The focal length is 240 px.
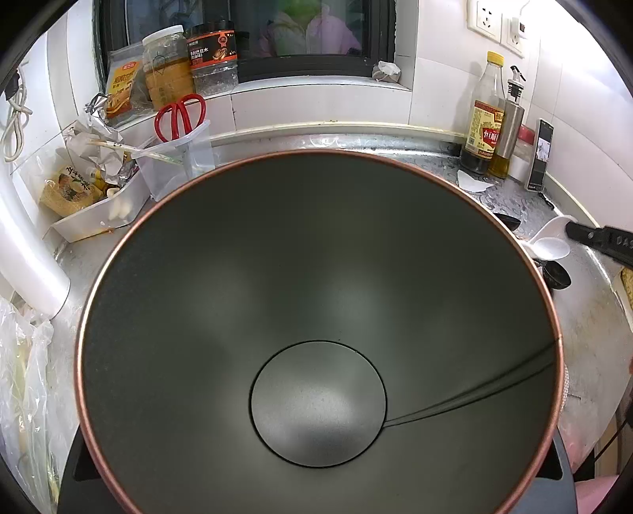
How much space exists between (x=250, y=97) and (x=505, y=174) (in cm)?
49.2

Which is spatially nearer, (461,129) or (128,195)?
(128,195)

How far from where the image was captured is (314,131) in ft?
1.120

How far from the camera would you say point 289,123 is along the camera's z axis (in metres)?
0.335

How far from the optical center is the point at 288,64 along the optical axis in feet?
1.059

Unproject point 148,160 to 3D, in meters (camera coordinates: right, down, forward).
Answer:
(-0.216, -0.143, 0.237)

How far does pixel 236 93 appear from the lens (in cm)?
28.2

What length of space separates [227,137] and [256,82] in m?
0.124

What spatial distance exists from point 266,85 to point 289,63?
0.095 metres

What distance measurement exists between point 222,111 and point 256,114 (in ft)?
0.185

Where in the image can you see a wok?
(317, 316)

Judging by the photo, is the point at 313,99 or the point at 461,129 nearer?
the point at 313,99

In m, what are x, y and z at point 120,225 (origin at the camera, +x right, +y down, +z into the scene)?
(-0.280, -0.065, 0.262)

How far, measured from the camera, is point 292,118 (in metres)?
0.330

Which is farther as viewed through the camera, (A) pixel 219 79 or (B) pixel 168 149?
(A) pixel 219 79

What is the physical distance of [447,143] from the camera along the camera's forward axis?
14.73 inches

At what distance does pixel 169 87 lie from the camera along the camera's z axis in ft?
0.814

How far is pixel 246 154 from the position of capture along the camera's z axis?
1.147 feet
